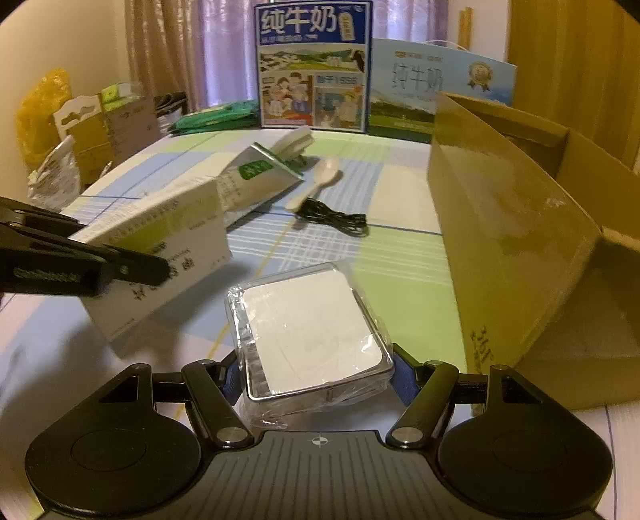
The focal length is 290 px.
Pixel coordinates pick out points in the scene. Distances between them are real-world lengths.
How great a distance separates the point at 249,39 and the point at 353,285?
1.607 meters

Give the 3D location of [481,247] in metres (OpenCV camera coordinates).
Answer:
(0.106, -0.019, 0.174)

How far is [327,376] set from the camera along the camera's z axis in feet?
0.379

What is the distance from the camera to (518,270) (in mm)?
120

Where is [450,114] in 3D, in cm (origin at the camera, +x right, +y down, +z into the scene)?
(13.1, -16.0, 24.5)

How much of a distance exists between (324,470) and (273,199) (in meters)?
0.326

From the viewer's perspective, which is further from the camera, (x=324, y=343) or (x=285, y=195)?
(x=285, y=195)

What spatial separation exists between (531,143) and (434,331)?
12.65 inches

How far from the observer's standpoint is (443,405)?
0.227 feet

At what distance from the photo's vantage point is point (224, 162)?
0.442 m

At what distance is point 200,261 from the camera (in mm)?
211

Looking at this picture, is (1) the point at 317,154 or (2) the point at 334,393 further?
(1) the point at 317,154

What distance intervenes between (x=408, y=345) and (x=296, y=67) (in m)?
0.536

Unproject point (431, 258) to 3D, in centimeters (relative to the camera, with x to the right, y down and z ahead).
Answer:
(10.4, -1.7, 26.2)

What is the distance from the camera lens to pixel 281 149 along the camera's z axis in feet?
1.231

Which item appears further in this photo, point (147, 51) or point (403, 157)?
point (147, 51)

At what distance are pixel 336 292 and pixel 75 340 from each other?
21.6cm

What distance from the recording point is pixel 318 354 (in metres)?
0.121

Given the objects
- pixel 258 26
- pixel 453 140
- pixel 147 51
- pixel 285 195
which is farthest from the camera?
pixel 147 51

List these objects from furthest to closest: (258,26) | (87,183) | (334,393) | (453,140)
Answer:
(87,183) > (258,26) > (453,140) > (334,393)

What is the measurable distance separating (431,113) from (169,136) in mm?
574

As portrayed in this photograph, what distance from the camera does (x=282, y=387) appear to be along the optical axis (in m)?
0.111

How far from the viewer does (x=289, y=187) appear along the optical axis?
0.364 meters
